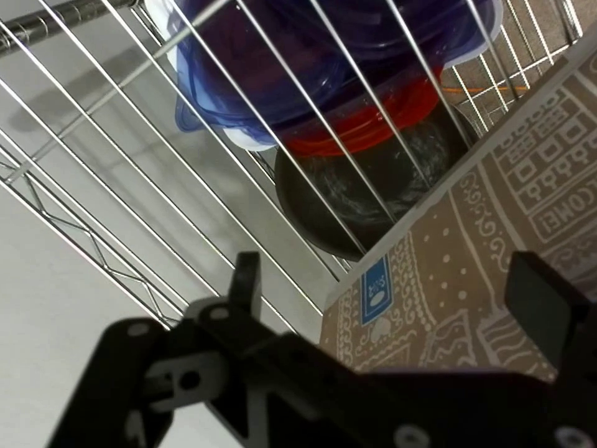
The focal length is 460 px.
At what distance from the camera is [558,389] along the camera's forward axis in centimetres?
8.1

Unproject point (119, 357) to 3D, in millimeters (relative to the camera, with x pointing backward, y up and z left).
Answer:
(-98, -29, 38)

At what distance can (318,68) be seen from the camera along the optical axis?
37.4 cm

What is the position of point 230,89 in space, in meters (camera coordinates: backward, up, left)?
(-0.427, 0.125, 0.064)

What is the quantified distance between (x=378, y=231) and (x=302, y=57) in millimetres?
343

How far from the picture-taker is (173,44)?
0.253 metres

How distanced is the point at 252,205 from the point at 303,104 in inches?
13.04

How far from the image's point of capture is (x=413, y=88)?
1.315 ft

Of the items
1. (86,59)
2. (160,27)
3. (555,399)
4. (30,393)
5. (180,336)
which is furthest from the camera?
(86,59)

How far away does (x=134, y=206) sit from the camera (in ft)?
1.957

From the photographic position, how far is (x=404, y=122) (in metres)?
0.417

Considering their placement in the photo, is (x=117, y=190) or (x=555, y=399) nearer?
(x=555, y=399)

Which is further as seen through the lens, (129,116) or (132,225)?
(129,116)

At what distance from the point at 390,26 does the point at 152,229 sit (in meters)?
0.403

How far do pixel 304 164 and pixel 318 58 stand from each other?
255 mm

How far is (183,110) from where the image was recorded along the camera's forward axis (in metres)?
0.437

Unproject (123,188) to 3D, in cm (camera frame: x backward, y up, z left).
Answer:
(-59.5, 4.6, 22.7)

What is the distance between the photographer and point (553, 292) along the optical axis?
132 millimetres

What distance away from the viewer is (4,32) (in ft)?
1.152

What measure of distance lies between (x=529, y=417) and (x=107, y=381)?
0.081m

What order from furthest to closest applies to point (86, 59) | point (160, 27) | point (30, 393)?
point (86, 59) > point (160, 27) > point (30, 393)

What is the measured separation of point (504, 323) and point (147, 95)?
631 millimetres
